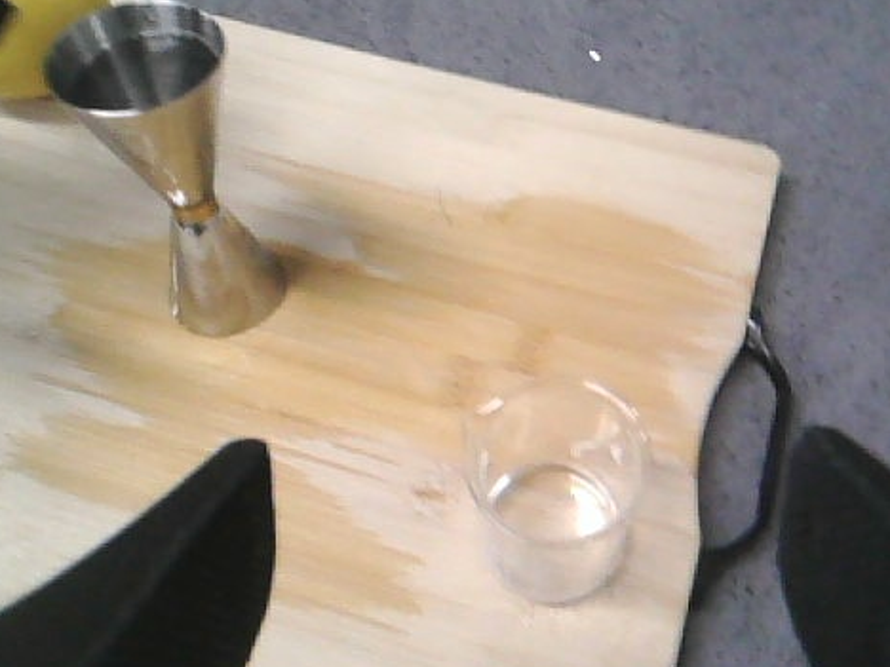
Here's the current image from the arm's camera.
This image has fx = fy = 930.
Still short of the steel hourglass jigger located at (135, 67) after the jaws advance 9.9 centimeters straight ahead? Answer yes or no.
Yes
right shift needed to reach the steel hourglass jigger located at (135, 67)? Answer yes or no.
No
